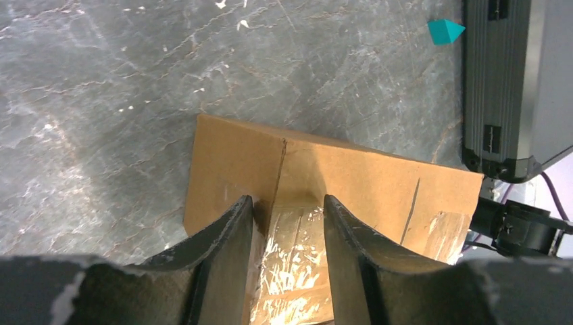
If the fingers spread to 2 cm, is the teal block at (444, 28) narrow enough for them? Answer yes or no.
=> No.
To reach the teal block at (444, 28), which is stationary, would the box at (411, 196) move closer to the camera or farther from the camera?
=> Farther.
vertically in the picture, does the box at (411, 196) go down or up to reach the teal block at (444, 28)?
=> Up.
